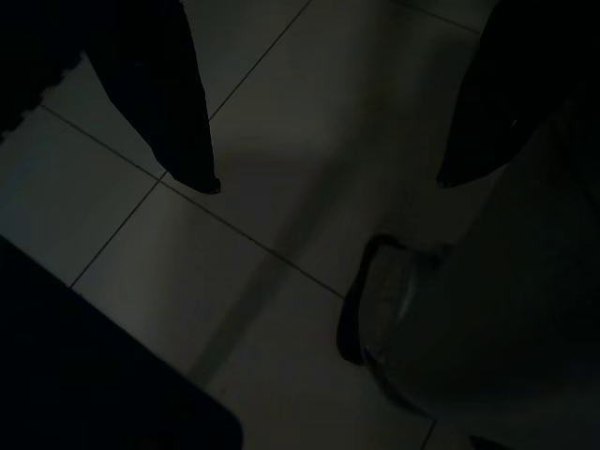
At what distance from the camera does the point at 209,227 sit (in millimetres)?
623

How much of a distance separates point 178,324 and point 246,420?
0.572 feet

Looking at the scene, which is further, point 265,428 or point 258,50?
point 258,50

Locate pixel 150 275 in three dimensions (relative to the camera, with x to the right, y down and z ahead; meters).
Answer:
(-0.244, 0.071, 0.606)

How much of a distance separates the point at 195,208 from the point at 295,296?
23.0 centimetres

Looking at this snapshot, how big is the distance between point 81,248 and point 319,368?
0.443 m

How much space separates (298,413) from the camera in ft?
1.723

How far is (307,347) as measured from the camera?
0.549m

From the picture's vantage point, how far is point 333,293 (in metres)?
0.568

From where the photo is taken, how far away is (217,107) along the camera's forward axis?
689 mm

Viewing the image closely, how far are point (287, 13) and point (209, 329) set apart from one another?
0.622 m

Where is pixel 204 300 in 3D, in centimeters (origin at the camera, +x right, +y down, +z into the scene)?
(-15.0, 10.8, 58.6)

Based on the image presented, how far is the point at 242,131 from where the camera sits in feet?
2.199

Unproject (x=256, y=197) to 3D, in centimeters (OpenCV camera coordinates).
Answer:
(-7.4, -5.8, 63.2)

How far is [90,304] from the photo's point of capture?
59.9 cm

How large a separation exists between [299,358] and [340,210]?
0.239 m

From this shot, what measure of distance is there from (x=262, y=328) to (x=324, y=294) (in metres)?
0.107

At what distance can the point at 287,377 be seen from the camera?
54.0 cm

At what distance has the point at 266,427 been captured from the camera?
524 millimetres
